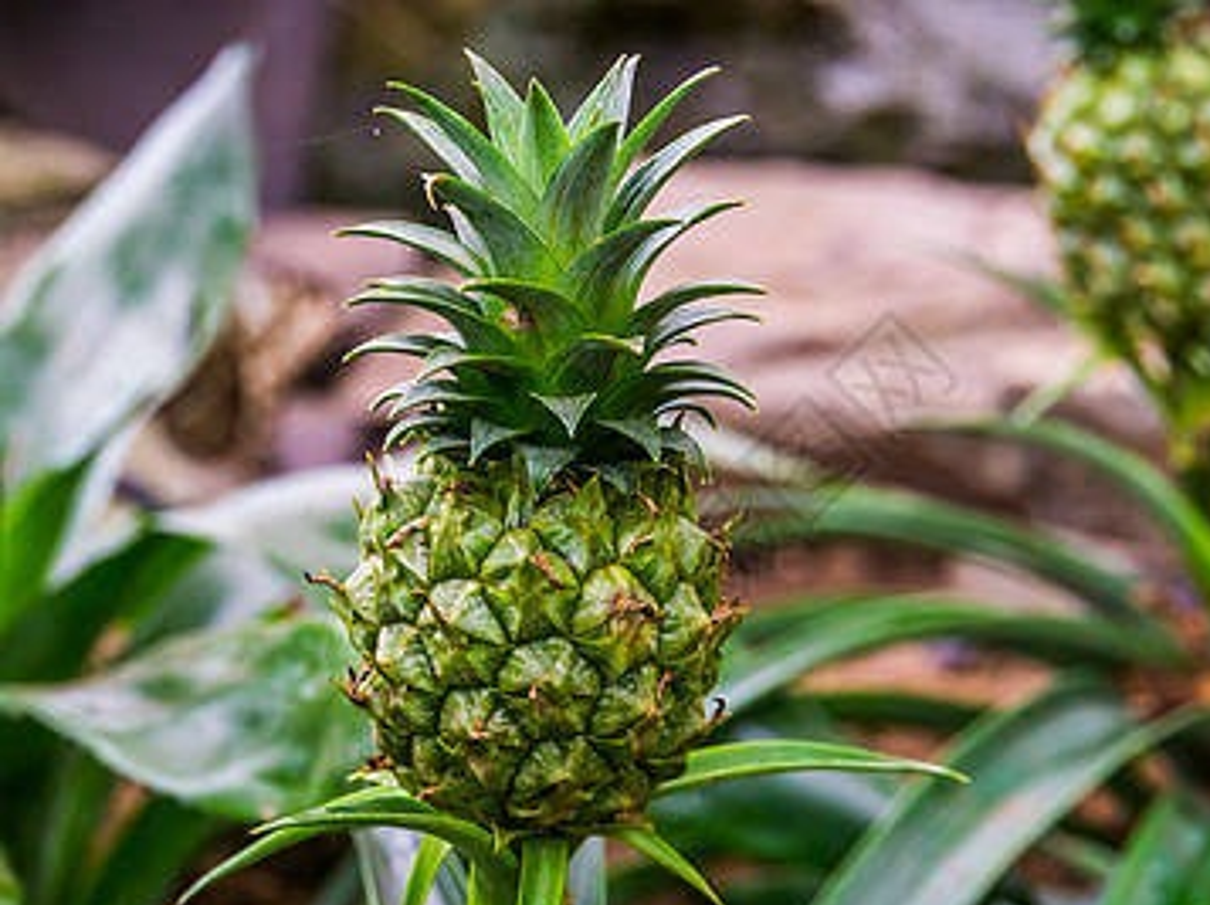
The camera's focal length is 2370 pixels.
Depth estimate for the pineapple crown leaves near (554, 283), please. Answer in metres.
Looks like 0.641 metres.

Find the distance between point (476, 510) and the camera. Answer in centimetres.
Looks like 64.3 centimetres.

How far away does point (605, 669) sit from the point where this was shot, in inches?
Maybe 24.9 inches.

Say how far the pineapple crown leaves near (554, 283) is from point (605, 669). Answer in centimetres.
It comes to 10.5 centimetres.

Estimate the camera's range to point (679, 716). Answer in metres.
That's 0.656 metres.

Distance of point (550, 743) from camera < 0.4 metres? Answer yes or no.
no

